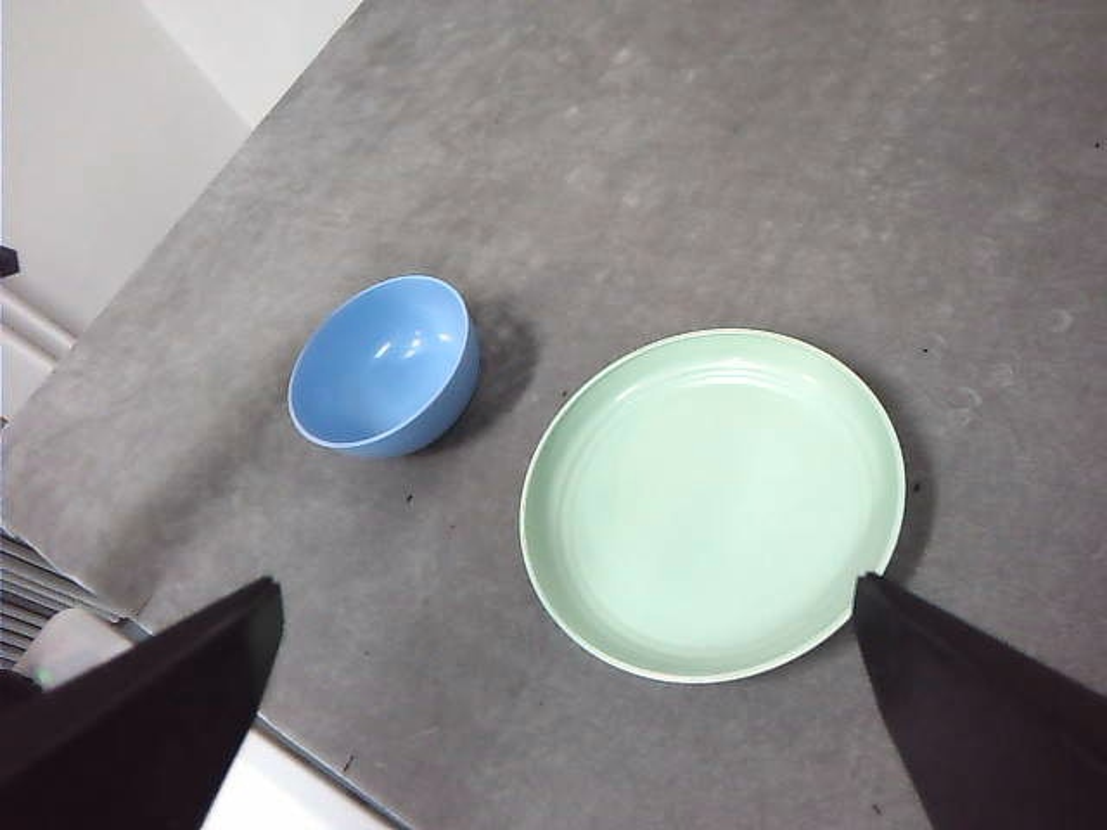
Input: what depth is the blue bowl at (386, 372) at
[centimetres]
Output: 55.9 centimetres.
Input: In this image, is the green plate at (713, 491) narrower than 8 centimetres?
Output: No.
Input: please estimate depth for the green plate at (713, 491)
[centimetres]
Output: 41.9 centimetres.
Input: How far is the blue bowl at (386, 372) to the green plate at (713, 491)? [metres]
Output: 0.261 metres.
